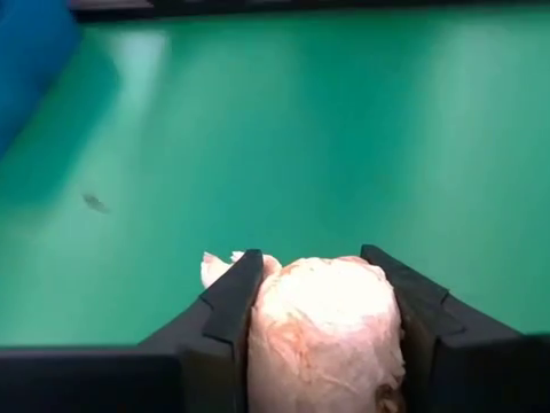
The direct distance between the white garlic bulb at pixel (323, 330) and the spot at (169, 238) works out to 19.4 cm.
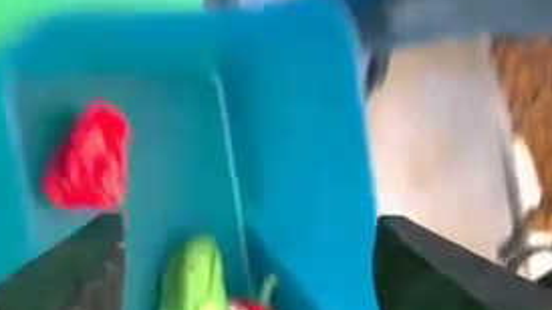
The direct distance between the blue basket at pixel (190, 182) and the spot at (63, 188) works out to 6.0 cm.
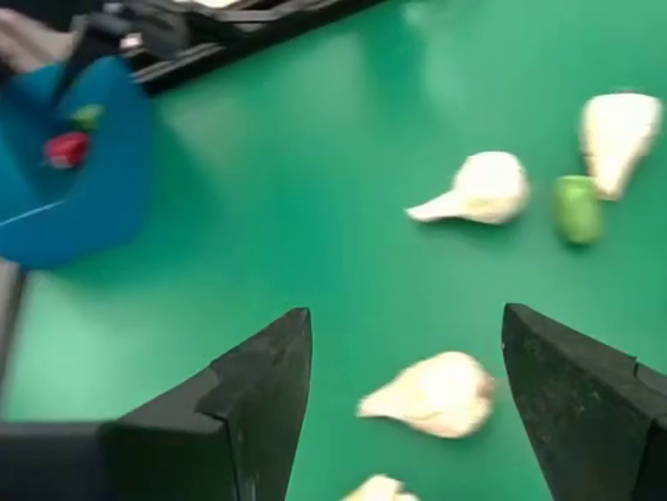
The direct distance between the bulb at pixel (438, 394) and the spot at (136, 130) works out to 34.9 cm.
